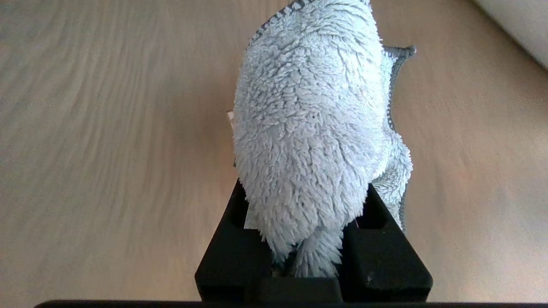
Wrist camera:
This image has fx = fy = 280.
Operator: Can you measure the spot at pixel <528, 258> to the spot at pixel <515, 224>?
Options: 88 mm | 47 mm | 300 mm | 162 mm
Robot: 88 mm
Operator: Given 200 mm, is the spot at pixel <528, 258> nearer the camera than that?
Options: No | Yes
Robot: No
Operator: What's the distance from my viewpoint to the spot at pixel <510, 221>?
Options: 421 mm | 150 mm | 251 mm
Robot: 421 mm
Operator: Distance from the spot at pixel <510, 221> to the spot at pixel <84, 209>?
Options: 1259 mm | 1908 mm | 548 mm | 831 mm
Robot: 548 mm
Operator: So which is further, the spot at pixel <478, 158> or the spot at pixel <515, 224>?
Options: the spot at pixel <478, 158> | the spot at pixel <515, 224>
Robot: the spot at pixel <515, 224>
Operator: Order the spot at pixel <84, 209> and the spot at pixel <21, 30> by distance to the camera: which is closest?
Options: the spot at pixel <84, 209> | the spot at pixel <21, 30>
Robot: the spot at pixel <21, 30>
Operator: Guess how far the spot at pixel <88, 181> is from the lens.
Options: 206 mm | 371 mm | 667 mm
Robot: 206 mm
